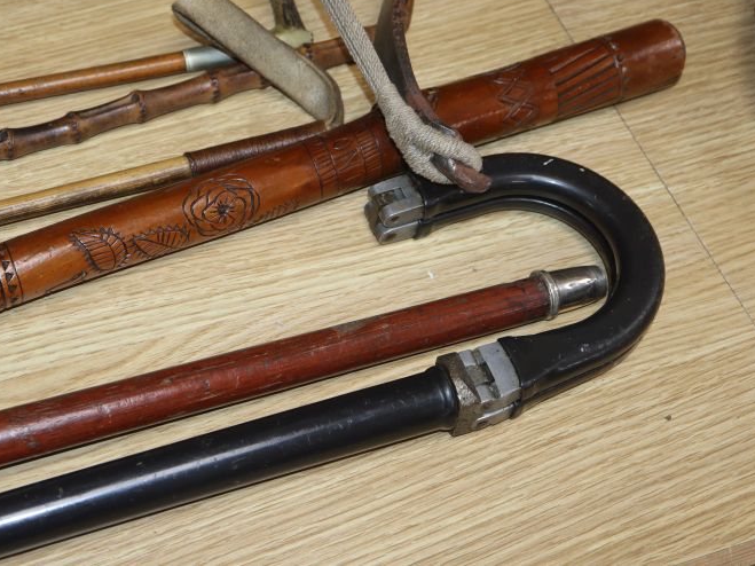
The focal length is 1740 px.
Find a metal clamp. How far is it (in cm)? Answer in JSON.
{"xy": [481, 386], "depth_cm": 67.1}
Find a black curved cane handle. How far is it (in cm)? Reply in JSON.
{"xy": [599, 229], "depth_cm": 71.1}
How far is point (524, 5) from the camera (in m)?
0.813
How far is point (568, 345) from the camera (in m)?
0.674
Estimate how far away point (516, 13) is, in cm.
81.0
